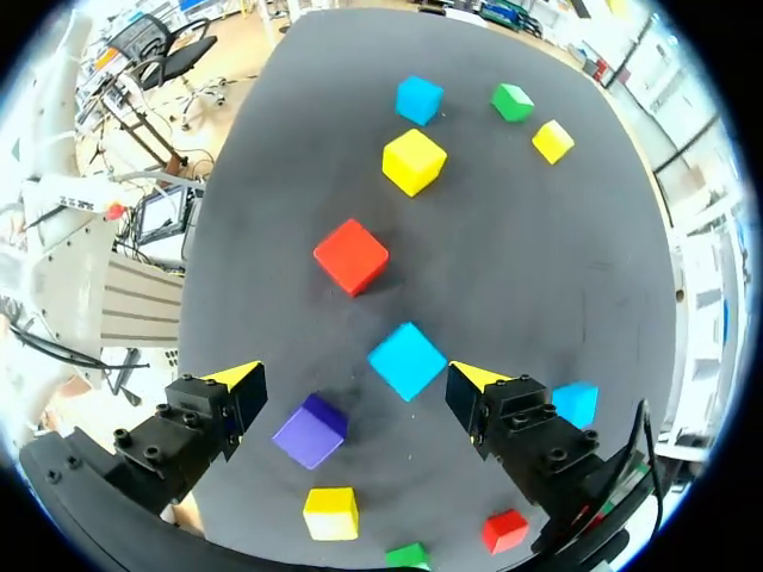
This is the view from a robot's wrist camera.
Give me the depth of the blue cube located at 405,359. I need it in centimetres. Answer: 12.1 cm
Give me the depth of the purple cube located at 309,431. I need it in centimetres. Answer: 11.2 cm
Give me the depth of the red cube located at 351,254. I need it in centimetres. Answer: 13.2 cm
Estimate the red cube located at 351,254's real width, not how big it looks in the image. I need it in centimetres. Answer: 3.3 cm
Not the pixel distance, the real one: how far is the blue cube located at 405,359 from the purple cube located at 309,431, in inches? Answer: 2.5 in
